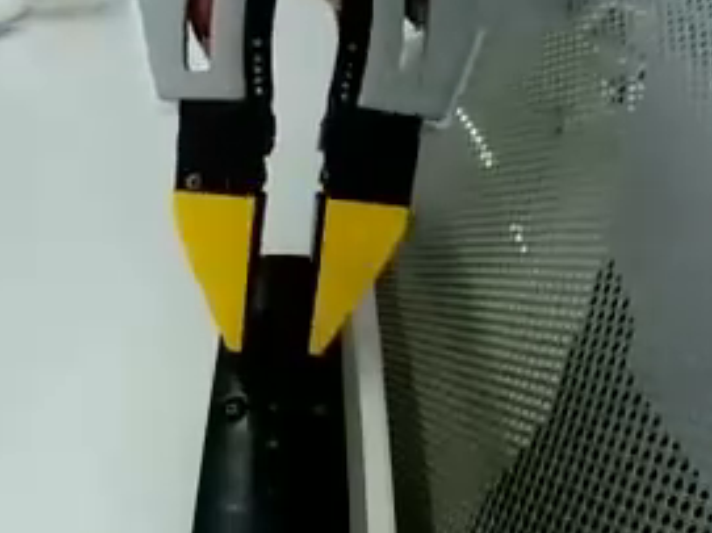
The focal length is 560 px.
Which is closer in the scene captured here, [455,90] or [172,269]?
[455,90]

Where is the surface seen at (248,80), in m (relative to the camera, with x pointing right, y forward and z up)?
(-0.024, 0.124, 0.044)

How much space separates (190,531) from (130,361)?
0.211ft

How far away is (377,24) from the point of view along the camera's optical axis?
124mm

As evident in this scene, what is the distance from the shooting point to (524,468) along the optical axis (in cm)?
16.0

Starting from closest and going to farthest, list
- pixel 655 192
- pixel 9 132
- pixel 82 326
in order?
pixel 655 192 < pixel 82 326 < pixel 9 132

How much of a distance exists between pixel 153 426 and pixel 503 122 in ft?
0.561

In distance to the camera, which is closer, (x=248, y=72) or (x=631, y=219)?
(x=248, y=72)

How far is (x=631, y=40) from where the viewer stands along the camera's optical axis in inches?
6.57

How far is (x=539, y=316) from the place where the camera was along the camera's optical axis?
0.584 feet

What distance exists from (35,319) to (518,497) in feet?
0.578

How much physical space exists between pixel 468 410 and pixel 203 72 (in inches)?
5.21

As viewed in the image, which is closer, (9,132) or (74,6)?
(9,132)

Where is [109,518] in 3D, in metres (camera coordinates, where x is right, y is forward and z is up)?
(-0.064, 0.126, -0.067)

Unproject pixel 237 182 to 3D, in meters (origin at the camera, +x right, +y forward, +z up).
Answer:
(-0.028, 0.132, 0.020)

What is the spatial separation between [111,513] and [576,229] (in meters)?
0.166

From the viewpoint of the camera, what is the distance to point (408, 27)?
13.0 centimetres

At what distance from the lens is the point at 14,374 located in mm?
157

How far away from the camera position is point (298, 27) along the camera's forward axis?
1.568 ft

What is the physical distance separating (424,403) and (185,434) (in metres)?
0.082

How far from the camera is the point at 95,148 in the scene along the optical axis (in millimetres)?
278

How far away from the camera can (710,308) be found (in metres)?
0.131

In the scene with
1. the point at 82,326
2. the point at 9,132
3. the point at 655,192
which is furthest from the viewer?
the point at 9,132
